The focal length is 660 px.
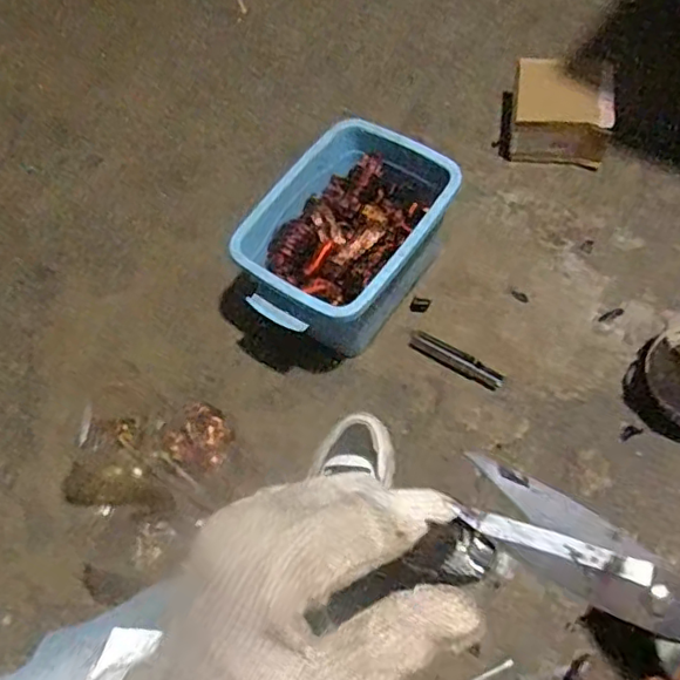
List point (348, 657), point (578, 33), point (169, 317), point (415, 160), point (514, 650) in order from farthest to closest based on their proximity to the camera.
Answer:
point (578, 33) > point (169, 317) > point (415, 160) > point (514, 650) > point (348, 657)

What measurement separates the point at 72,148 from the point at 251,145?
312mm

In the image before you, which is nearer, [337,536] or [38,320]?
[337,536]

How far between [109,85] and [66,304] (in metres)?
0.464

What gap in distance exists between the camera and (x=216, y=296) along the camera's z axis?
94.5 centimetres

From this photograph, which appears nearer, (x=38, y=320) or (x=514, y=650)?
(x=514, y=650)

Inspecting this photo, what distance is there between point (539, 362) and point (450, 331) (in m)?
0.120

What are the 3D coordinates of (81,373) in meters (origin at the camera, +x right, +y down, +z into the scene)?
(-0.346, 0.045, 0.889)

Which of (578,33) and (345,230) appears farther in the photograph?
(578,33)

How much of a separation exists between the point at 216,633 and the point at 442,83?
1.025 metres

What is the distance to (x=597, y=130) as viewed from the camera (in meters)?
0.903

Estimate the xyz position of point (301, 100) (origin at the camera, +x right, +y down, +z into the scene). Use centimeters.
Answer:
(-6.3, -39.7, 109.9)

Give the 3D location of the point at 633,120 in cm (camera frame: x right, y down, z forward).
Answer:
(43.0, -32.2, 97.4)

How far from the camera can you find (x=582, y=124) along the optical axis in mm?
902

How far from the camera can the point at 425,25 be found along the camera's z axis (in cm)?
114.2

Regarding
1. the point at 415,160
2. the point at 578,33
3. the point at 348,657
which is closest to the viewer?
the point at 348,657

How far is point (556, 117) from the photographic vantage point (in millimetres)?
905

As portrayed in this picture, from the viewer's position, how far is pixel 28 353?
37.26 inches

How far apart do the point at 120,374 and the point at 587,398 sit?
1.950 ft

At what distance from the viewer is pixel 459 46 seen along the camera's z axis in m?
1.098

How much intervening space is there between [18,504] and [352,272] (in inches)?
20.47

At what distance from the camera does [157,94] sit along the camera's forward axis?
1.165 meters

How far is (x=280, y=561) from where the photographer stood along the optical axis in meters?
0.202
